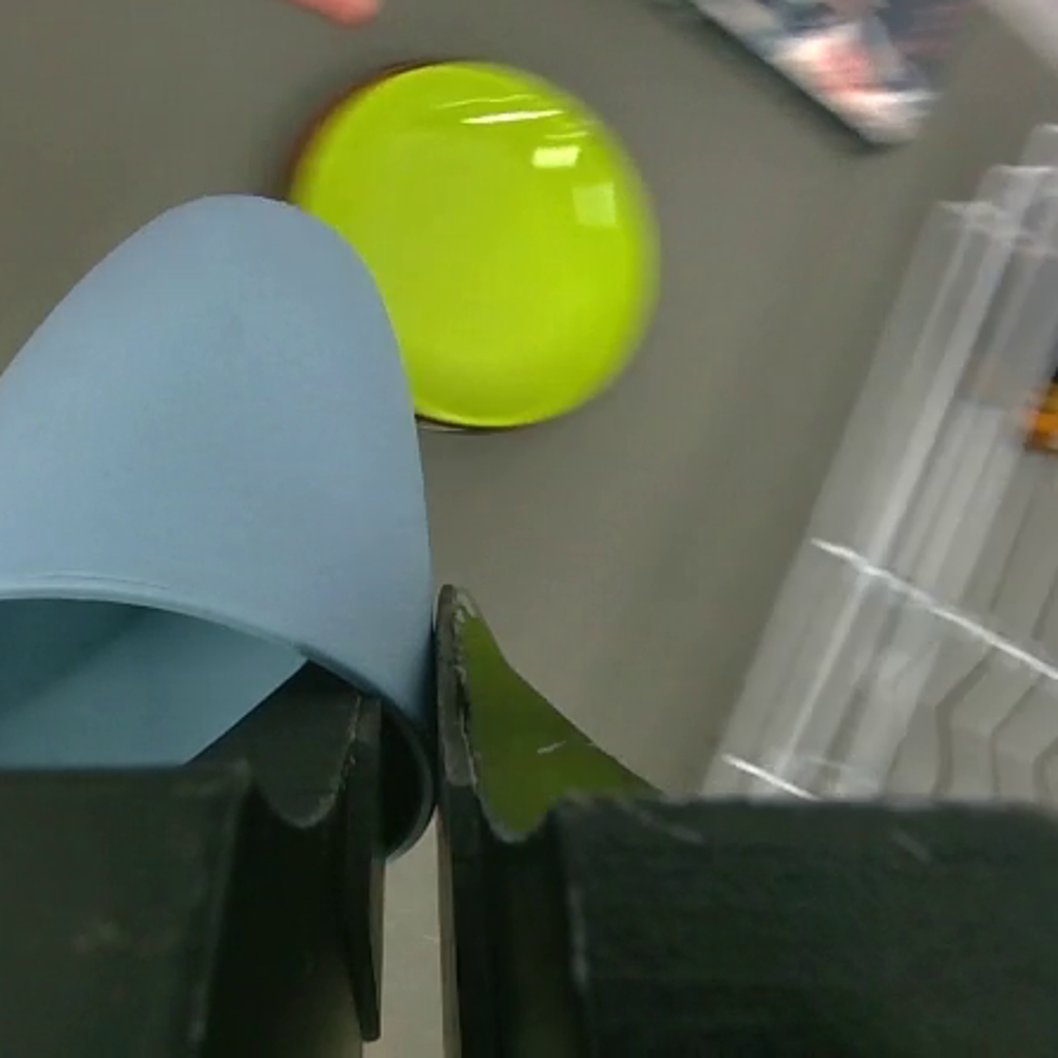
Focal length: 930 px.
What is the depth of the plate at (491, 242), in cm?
38.4
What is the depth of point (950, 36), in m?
0.45
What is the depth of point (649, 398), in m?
0.43
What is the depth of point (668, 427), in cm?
43.3
